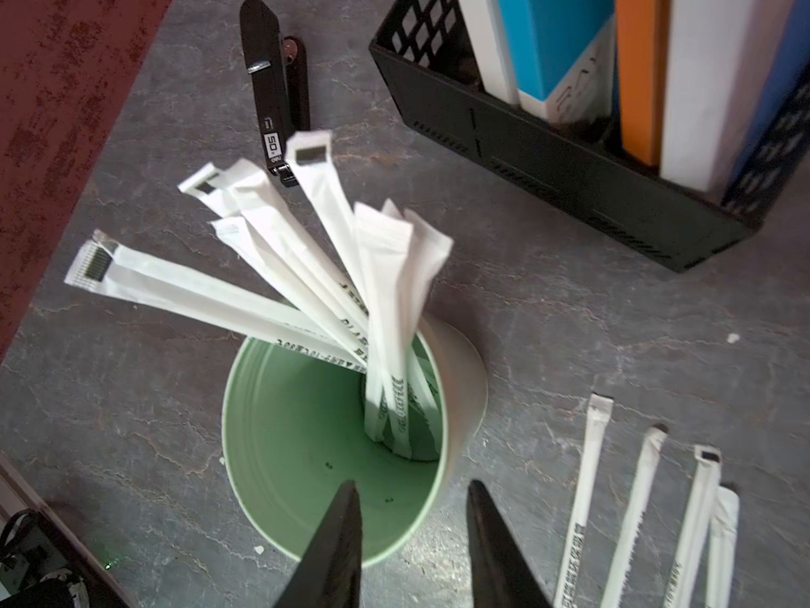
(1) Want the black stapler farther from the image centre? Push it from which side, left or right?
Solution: right
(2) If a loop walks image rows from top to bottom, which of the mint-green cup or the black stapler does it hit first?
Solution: the black stapler
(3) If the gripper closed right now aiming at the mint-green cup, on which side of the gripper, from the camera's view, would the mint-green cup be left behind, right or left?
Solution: left
